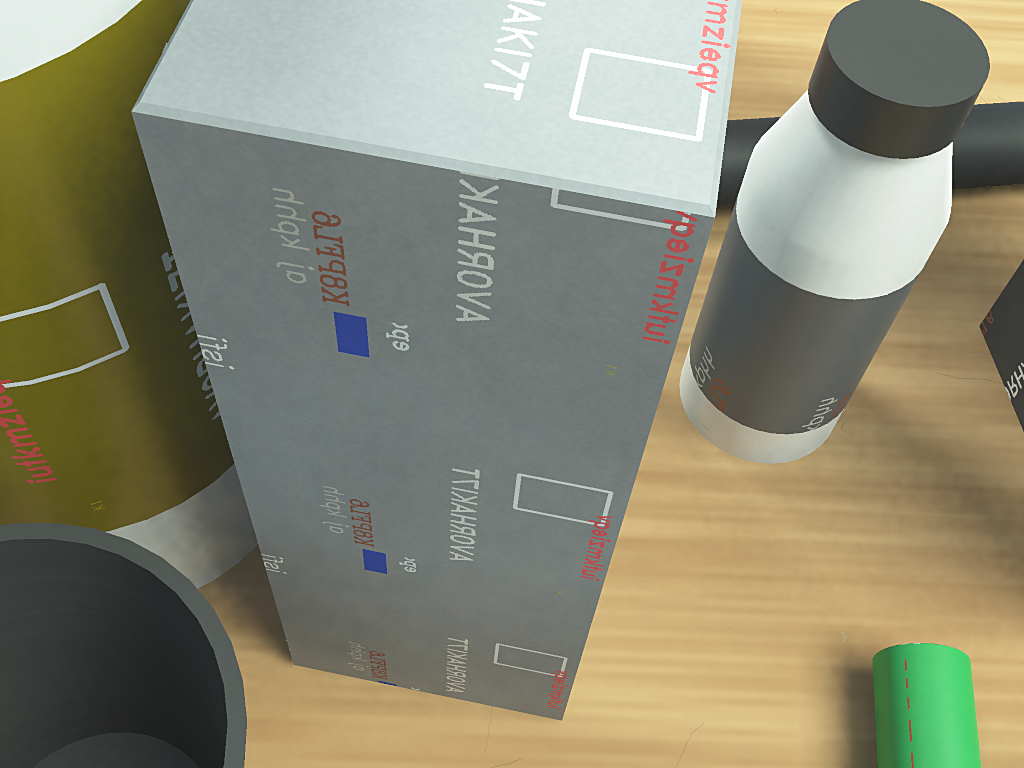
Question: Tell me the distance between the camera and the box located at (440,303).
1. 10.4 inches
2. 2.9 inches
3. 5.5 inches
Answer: 3. 5.5 inches

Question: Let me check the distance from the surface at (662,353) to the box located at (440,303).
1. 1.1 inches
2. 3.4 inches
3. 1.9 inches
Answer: 1. 1.1 inches

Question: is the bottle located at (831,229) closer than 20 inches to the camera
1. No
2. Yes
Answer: 2. Yes

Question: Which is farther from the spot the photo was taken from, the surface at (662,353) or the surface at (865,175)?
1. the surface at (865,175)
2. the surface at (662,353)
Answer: 1. the surface at (865,175)

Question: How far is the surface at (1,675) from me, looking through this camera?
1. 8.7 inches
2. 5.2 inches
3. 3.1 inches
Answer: 1. 8.7 inches

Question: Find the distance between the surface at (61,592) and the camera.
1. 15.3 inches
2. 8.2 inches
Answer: 2. 8.2 inches

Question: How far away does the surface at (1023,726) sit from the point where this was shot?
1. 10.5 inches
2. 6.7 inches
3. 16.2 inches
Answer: 1. 10.5 inches

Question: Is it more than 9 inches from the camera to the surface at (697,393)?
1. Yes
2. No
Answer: 1. Yes

